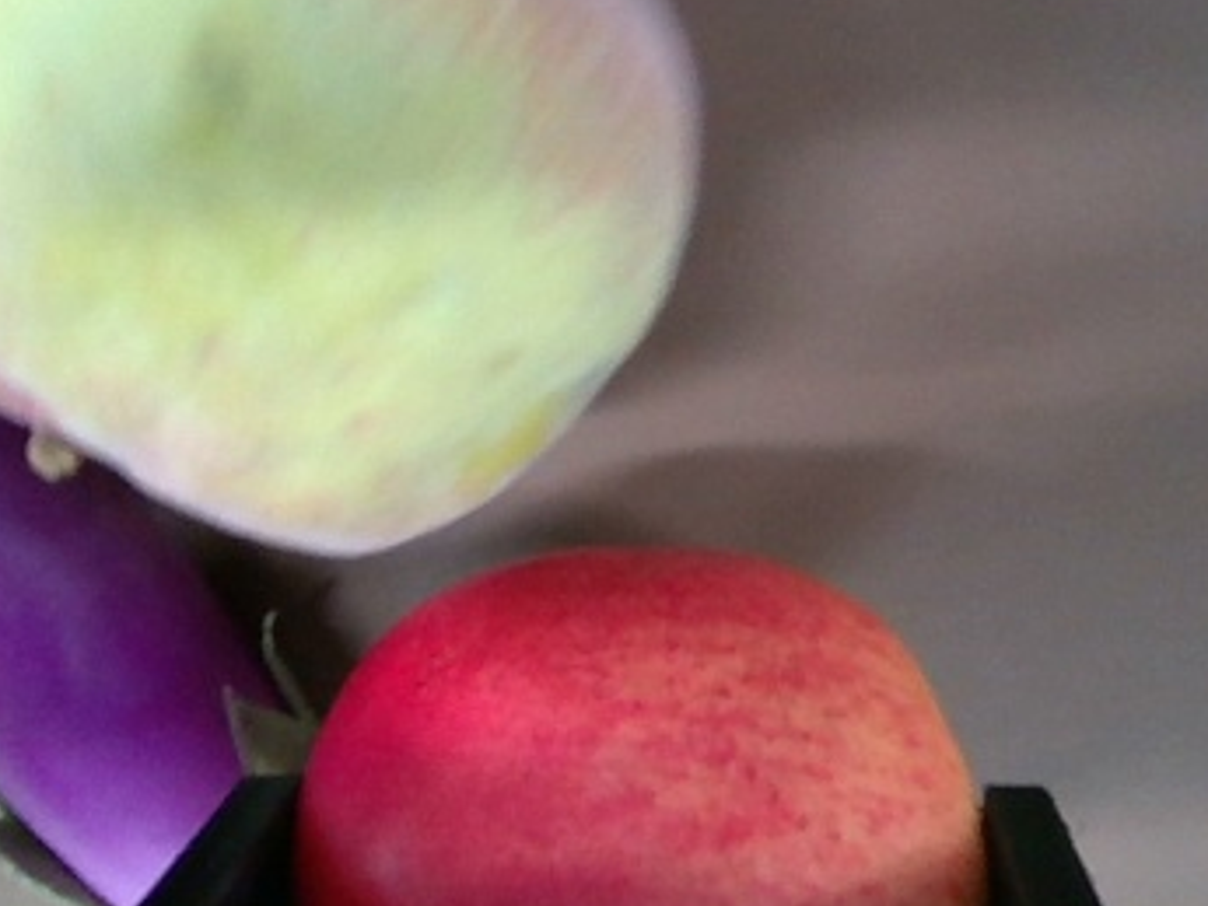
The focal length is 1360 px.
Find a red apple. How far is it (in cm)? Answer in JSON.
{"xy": [646, 844], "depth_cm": 12.1}
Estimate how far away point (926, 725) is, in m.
0.140
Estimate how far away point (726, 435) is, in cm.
18.9
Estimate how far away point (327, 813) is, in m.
0.134
